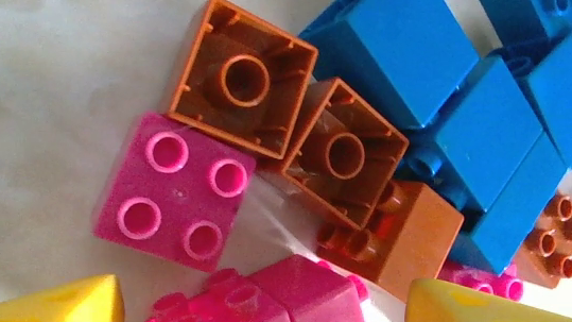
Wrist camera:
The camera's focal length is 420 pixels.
Q1. Using only one horizontal arrow key, which one, right or left, walks a crosshair from the orange lego located at (345, 150) onto the magenta brick located at (175, 192)?
A1. left

Q2. If the wrist camera were rolled a half turn about its viewing axis before the shot, which side of the magenta brick located at (175, 192) would the blue brick located at (390, 35) appear on, left or right?
A2. left

